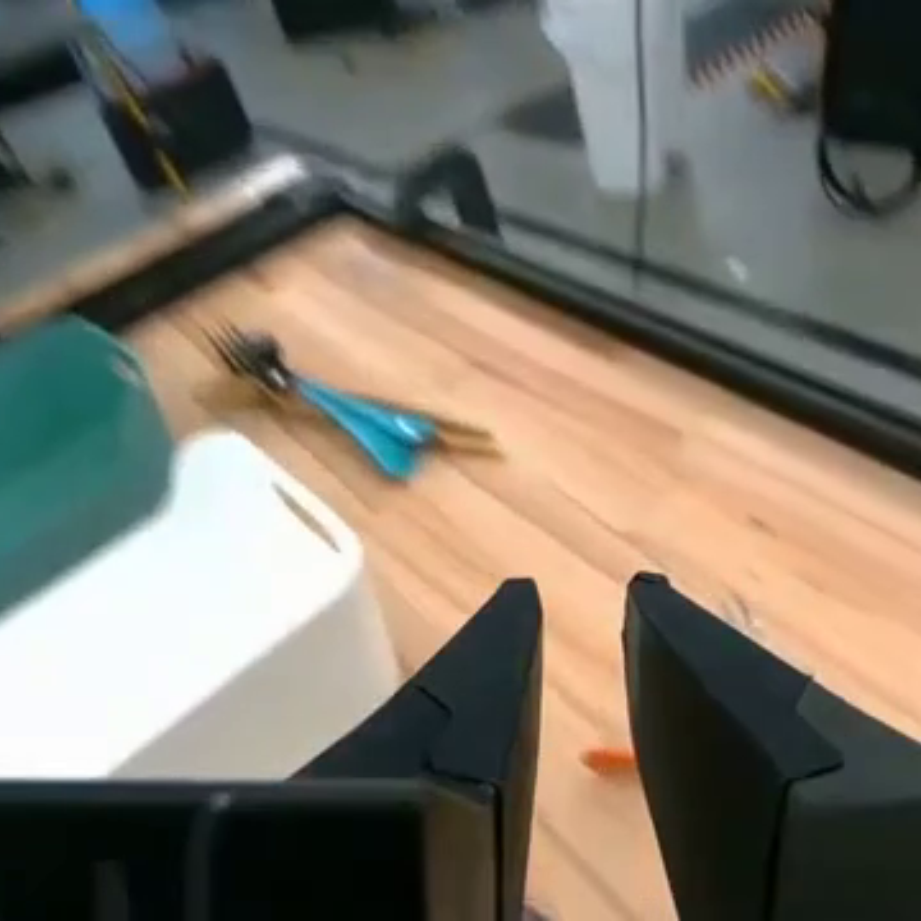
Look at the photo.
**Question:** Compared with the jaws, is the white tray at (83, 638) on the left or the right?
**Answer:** Left

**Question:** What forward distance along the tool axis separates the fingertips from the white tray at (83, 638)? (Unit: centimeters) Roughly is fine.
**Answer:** Approximately 22 centimeters

